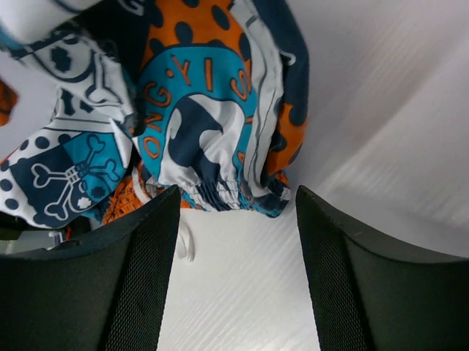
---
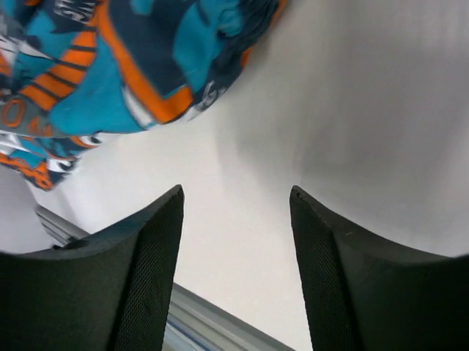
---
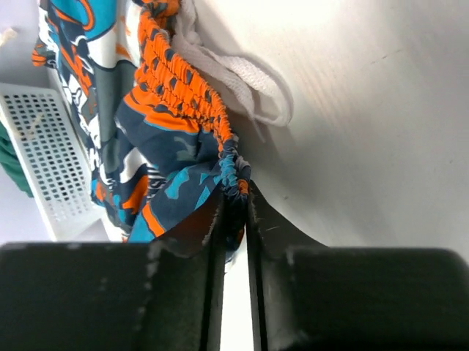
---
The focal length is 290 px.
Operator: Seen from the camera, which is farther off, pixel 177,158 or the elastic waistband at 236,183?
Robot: pixel 177,158
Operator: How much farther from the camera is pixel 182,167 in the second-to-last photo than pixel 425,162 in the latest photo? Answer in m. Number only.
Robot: 0.132
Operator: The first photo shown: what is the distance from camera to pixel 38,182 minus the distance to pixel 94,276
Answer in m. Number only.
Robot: 0.146
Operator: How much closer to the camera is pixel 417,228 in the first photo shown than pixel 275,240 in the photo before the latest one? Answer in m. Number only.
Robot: 0.029
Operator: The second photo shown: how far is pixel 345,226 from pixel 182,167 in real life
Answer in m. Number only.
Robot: 0.142
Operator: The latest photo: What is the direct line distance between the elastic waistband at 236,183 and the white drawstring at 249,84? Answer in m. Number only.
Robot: 0.047
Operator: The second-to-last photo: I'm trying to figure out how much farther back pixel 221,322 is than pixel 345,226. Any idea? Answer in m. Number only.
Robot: 0.149
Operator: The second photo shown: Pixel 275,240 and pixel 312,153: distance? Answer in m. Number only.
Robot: 0.065
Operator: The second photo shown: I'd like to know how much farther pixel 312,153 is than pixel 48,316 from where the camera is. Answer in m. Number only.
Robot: 0.079
